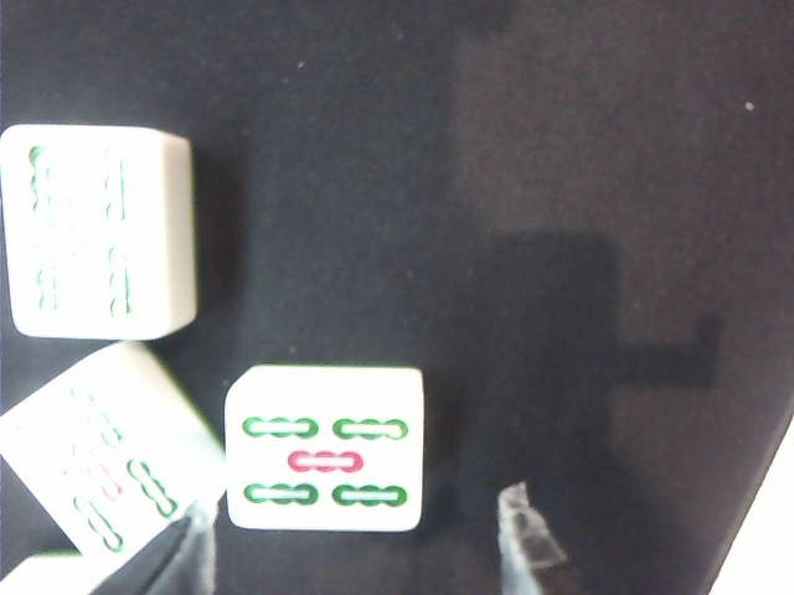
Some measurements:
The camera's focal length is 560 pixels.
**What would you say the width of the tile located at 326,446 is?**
46 mm

